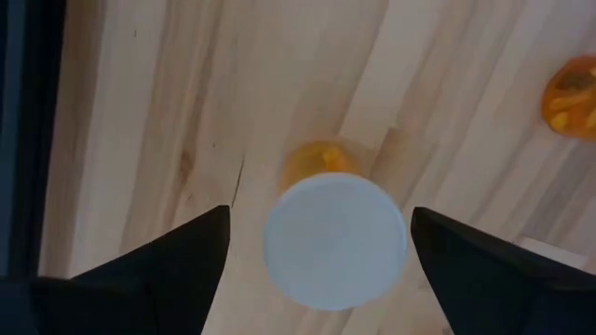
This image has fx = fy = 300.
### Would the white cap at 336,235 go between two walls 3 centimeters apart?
no

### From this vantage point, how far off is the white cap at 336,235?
9 centimeters

